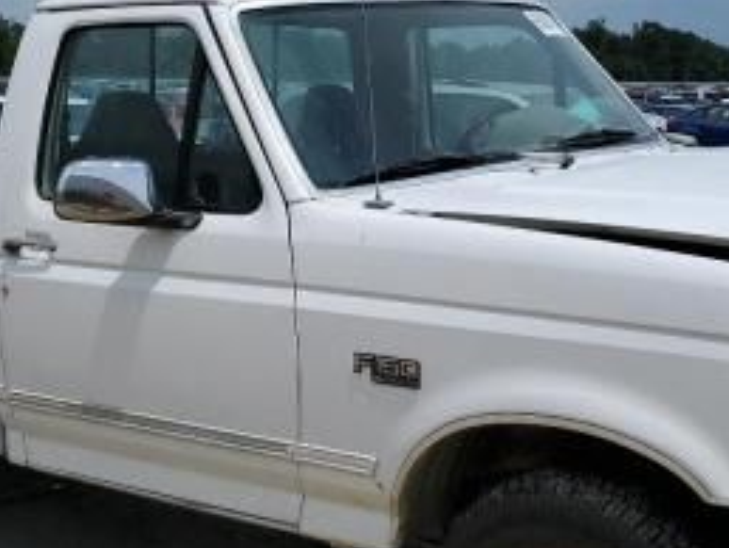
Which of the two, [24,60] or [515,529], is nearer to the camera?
[515,529]

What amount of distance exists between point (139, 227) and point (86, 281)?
11.6 inches

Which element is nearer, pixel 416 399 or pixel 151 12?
pixel 416 399

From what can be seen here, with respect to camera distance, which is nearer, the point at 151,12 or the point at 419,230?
the point at 419,230

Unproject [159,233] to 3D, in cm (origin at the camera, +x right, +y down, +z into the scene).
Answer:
(-59, -11, 444)

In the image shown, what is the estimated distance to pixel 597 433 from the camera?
347 centimetres

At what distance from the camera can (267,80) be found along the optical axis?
440 cm

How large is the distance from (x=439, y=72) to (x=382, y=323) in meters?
1.21

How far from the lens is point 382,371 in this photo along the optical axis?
3905mm

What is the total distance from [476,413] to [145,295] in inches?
48.0

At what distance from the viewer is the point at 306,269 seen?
4067mm

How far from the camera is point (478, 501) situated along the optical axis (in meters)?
3.81

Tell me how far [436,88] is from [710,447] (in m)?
1.81

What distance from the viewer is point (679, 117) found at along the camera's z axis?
3874 cm

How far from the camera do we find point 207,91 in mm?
4465

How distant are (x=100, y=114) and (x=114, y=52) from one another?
196mm

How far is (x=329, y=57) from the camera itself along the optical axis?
4.57m

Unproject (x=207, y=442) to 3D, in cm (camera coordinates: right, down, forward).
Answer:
(-45, 48, 438)

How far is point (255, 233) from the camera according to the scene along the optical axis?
4200 millimetres

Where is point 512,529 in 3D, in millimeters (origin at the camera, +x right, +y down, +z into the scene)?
(359, 618, 3676)

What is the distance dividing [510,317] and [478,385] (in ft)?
0.61
